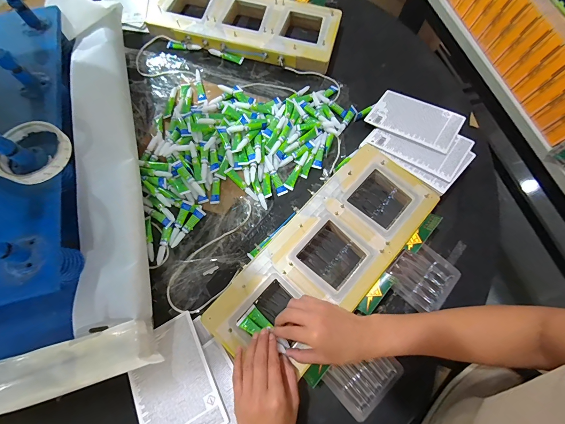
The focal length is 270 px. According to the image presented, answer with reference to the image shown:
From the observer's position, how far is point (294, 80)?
2.041ft

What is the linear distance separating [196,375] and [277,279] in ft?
0.596

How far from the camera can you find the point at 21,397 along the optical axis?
353 millimetres

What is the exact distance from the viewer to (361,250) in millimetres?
461

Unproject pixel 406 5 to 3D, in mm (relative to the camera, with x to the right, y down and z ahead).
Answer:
(403, -668, 889)

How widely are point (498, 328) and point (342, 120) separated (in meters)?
0.437

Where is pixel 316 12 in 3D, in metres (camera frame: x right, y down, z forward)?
(0.080, -0.462, 0.635)

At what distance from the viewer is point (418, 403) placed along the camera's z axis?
0.432 m

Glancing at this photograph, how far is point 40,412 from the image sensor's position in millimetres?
391

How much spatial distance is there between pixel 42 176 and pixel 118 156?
0.114 meters

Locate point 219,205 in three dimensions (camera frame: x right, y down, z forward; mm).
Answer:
(-118, -13, 511)

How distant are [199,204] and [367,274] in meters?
0.318

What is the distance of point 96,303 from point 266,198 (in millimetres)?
305

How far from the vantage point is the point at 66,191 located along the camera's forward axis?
407mm

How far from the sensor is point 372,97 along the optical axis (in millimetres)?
594

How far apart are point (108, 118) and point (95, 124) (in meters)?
0.024

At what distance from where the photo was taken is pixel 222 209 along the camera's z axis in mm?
511

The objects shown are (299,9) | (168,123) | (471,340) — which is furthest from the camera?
(299,9)

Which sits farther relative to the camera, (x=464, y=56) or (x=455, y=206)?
(x=464, y=56)

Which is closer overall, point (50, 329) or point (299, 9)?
point (50, 329)

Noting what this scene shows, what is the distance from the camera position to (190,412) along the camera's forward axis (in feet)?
1.264

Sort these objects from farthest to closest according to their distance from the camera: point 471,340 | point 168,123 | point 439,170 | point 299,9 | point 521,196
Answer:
point 521,196 > point 299,9 > point 168,123 > point 439,170 > point 471,340

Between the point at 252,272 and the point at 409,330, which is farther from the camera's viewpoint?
the point at 252,272
